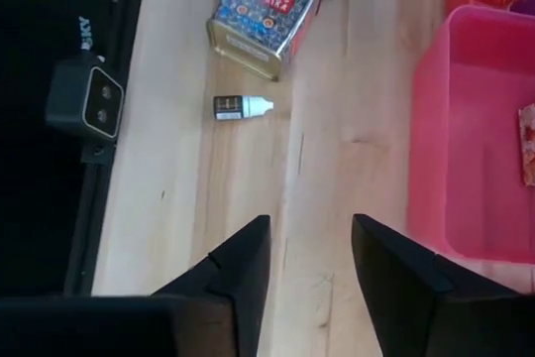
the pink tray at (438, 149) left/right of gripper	Right
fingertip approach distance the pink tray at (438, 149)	0.123 meters
